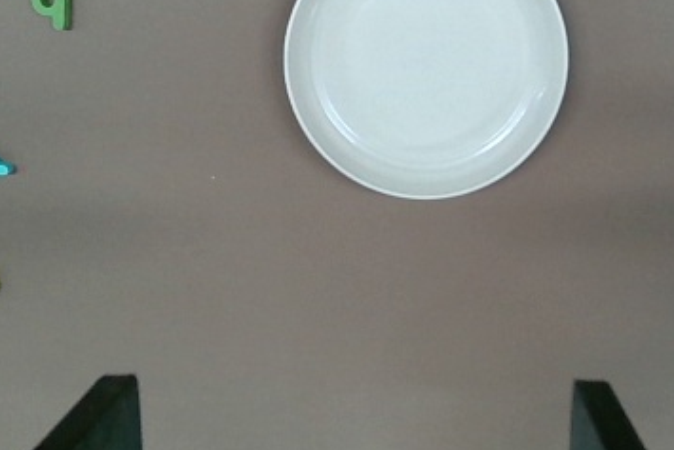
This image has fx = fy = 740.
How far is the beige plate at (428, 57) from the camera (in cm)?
51.9
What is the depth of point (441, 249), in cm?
57.3
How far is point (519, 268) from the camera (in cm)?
57.6
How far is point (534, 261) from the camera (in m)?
0.57
